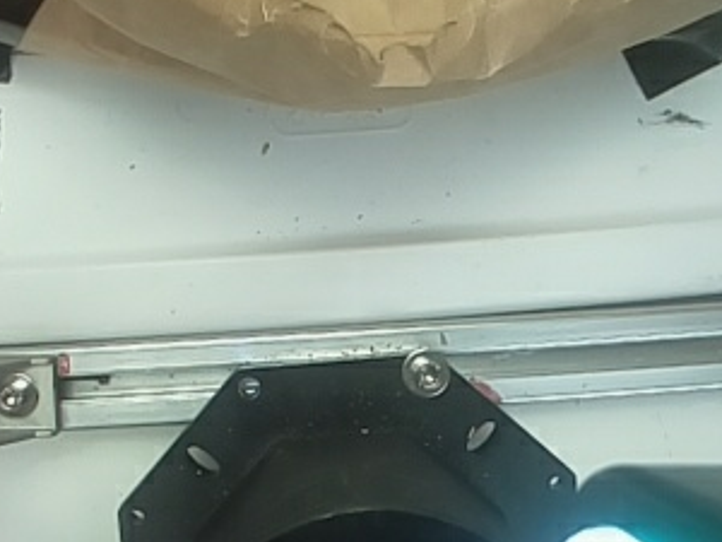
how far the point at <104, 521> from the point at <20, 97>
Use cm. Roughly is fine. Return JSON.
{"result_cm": 18}
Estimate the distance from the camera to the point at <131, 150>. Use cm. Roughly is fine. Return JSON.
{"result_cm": 30}
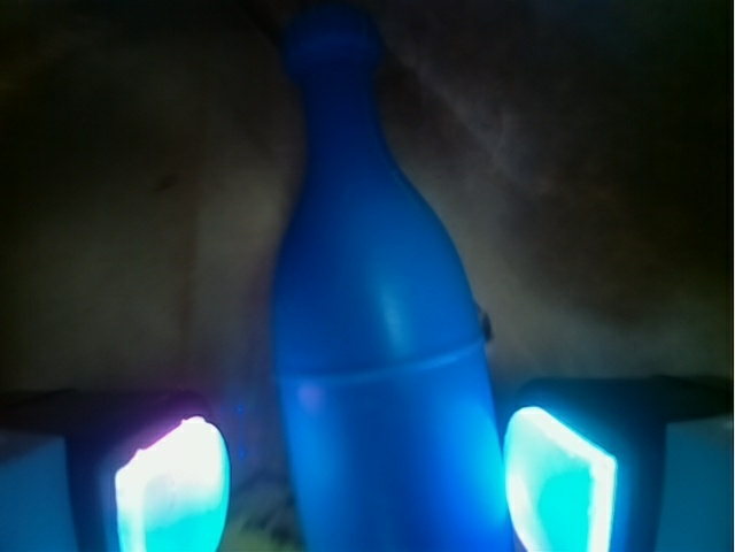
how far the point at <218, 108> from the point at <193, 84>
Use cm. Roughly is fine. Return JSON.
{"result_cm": 1}
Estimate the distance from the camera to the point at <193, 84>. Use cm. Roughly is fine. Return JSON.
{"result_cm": 11}
